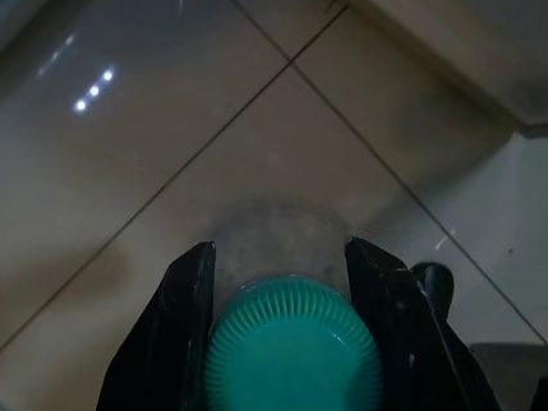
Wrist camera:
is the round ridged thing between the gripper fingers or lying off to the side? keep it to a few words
between the gripper fingers

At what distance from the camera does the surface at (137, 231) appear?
646 mm.

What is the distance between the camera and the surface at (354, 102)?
676 mm.

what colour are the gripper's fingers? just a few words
black

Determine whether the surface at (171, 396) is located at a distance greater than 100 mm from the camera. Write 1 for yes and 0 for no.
0

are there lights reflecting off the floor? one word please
yes

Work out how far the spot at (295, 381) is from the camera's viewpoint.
75 mm.

